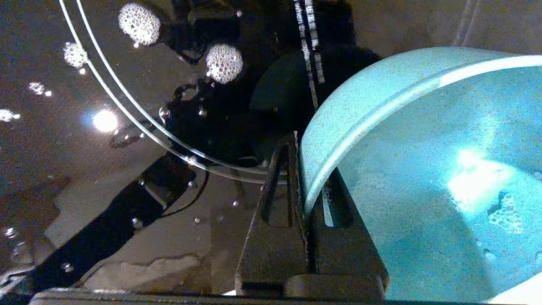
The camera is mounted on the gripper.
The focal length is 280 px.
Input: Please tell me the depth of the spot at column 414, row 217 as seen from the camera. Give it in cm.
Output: 16.9 cm.
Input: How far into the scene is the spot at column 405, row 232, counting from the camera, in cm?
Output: 16.9 cm.
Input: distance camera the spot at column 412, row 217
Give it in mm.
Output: 169 mm.
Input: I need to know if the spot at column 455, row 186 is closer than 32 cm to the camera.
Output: Yes.
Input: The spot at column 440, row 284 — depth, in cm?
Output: 15.5 cm.
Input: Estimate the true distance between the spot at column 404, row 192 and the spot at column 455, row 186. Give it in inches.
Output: 1.2 in.
